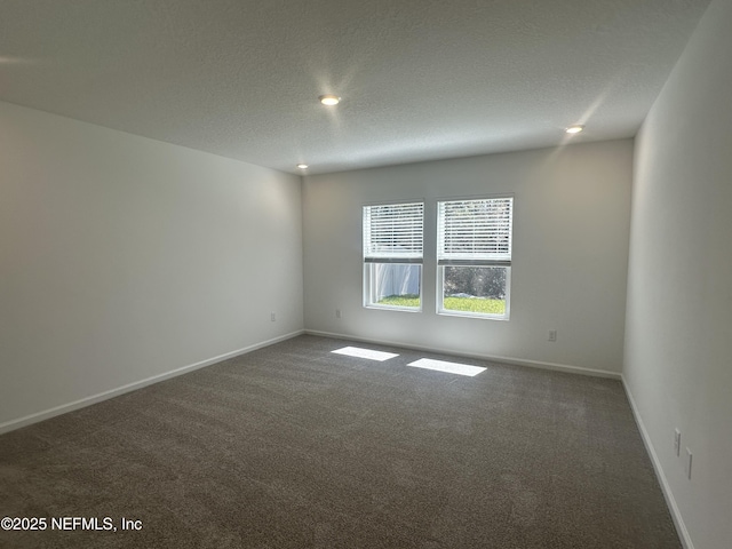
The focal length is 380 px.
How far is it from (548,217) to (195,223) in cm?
398

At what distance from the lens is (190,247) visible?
4.28 metres

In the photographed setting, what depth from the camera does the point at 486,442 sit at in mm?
2760

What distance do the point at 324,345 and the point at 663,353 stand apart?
3.90 metres

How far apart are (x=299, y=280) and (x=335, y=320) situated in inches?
34.0

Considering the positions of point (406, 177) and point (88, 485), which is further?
point (406, 177)

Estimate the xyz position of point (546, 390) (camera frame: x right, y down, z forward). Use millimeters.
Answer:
(1769, 1140, 3730)

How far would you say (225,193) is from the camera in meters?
4.68

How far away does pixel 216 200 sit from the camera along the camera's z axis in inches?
180

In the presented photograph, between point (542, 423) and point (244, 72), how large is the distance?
11.0ft

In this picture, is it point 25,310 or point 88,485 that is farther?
point 25,310

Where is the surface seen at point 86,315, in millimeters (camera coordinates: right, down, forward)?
(-2481, 360, 3371)

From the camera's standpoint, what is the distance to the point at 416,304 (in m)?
5.26

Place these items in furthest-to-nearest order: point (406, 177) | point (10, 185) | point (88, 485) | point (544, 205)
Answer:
point (406, 177)
point (544, 205)
point (10, 185)
point (88, 485)

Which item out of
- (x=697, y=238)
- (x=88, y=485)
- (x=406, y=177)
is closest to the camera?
(x=697, y=238)

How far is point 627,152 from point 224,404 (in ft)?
15.1

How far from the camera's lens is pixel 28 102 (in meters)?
2.85

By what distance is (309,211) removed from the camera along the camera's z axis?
5887 millimetres

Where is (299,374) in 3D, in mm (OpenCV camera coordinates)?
(-738, 1104, 4191)

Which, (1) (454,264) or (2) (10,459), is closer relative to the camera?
(2) (10,459)

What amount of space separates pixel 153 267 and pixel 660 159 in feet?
14.7

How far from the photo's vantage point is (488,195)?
14.9 ft

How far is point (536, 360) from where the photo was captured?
4418 millimetres
